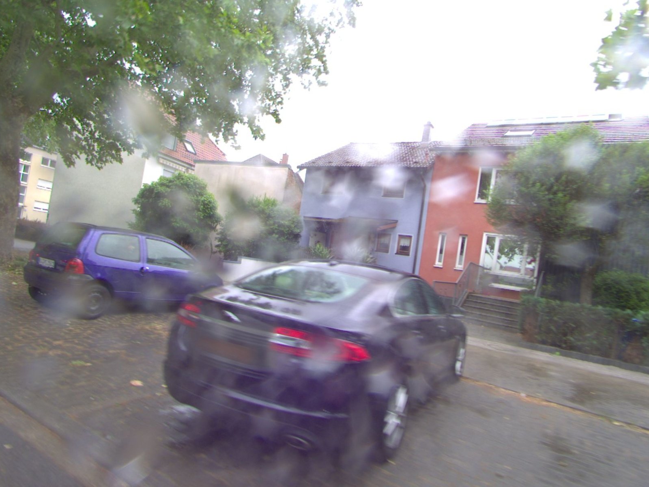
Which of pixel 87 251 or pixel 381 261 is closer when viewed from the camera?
pixel 87 251

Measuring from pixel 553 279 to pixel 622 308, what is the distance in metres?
1.96

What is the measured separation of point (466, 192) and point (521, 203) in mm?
6271

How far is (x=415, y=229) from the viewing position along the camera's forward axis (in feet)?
58.6

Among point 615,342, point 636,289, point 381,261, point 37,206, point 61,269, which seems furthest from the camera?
point 37,206

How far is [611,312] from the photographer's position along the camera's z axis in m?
8.41

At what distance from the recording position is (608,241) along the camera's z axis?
32.0 ft

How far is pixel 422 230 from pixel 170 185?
12241 mm

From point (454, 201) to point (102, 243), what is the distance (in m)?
14.0

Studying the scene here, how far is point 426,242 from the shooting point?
57.4 ft

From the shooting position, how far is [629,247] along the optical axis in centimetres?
964

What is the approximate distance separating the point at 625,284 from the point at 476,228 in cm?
656

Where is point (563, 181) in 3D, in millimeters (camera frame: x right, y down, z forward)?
(5819, -1454, 9556)

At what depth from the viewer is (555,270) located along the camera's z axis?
1251 cm

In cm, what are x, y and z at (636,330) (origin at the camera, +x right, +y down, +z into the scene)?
(673, 179, 832)

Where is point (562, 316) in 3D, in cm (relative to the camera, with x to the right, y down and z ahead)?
(550, 162, 901)

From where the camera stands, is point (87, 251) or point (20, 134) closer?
point (87, 251)

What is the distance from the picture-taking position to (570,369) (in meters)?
7.44

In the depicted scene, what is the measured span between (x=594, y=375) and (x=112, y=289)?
8.71 metres

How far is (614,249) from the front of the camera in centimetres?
957

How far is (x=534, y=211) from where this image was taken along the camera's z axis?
9764 millimetres

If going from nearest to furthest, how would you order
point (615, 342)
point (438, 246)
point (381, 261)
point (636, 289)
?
point (615, 342) → point (636, 289) → point (438, 246) → point (381, 261)
